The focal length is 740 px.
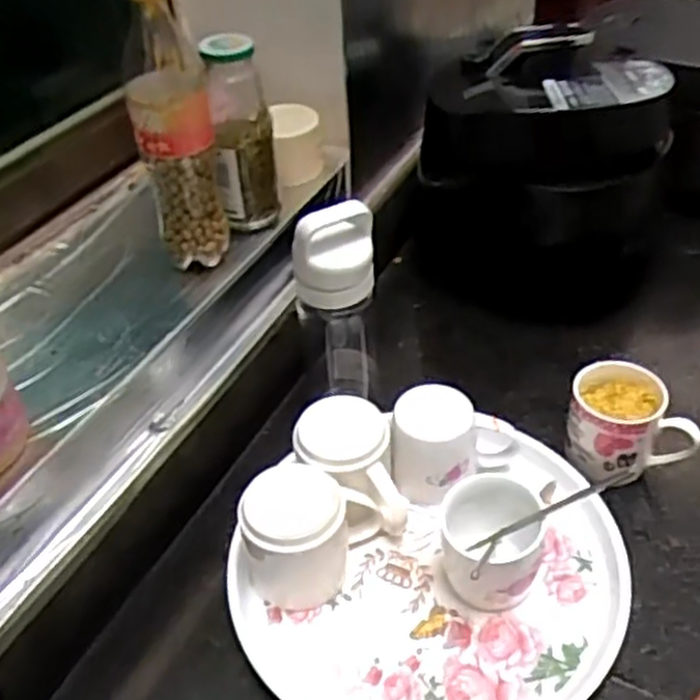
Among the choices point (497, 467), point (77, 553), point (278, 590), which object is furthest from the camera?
point (497, 467)

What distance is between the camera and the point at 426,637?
1.848ft

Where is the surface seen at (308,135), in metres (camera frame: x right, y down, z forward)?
(-0.041, -0.212, 0.739)

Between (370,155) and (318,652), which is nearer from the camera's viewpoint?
(318,652)

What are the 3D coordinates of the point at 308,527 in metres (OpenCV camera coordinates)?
(-0.030, 0.128, 0.535)

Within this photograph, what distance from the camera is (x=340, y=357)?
0.748 metres

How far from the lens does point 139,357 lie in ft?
1.898

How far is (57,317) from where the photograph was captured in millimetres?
614

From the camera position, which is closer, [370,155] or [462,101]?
[462,101]

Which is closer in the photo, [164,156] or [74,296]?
[164,156]

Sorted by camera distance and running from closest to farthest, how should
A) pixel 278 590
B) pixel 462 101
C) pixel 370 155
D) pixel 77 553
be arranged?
pixel 77 553 < pixel 278 590 < pixel 462 101 < pixel 370 155

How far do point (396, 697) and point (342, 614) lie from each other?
7.6cm

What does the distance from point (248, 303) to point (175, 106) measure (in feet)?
0.668

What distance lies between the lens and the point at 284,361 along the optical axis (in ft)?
2.392

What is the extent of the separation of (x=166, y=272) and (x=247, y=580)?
271 mm

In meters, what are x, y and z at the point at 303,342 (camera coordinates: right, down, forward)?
(-0.046, -0.007, 0.733)

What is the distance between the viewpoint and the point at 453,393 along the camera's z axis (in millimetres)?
646

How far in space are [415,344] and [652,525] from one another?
1.005ft

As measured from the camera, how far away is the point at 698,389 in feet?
2.445

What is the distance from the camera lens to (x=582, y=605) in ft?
1.886

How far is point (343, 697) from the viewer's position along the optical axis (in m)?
0.530

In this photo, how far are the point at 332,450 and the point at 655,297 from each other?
0.484 m

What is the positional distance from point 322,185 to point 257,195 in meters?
0.114
